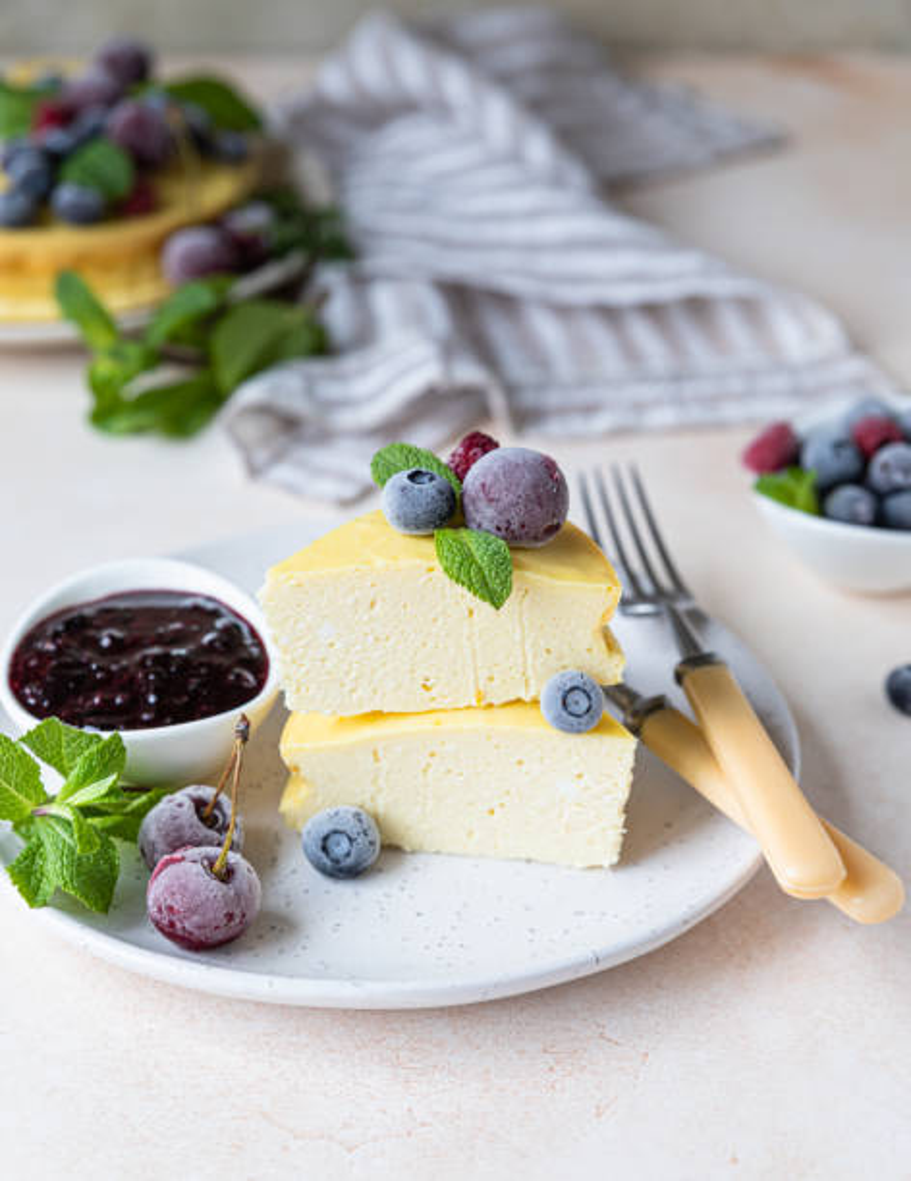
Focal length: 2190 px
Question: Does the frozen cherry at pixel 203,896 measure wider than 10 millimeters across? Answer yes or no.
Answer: Yes

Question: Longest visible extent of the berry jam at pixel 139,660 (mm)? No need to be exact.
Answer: 57

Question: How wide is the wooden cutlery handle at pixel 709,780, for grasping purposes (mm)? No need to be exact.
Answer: 16

